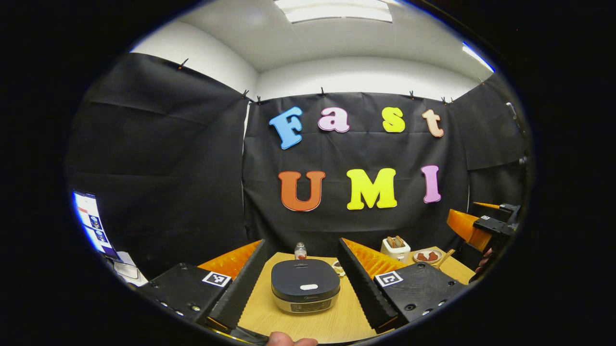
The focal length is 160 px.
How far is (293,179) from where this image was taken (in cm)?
105.0

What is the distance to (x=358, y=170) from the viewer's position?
3.229ft

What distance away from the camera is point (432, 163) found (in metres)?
0.792

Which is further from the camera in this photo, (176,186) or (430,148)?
(430,148)

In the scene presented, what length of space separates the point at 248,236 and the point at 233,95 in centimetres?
124.9

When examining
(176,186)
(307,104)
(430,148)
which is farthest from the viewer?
(307,104)

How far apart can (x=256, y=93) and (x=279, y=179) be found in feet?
4.700

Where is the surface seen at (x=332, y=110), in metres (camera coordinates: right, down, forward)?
(0.188, -0.558, 1.048)

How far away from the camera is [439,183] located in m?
0.754

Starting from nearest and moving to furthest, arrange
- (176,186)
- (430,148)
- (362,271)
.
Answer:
(362,271) → (176,186) → (430,148)

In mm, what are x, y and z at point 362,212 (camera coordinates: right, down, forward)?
(361, 271, 932)

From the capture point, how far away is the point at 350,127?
1023mm

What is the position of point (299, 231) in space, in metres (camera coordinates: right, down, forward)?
(-0.052, 0.431, 0.984)

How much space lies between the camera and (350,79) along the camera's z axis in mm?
1389

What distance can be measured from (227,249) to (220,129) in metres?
0.951

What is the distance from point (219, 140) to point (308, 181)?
68.9 centimetres

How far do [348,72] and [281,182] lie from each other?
1.668m

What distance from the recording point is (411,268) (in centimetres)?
6.3

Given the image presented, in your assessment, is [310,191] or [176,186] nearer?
[176,186]

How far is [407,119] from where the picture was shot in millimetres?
901

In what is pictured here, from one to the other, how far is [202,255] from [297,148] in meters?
1.063

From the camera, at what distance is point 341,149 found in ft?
3.353

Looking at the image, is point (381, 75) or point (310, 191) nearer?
point (310, 191)
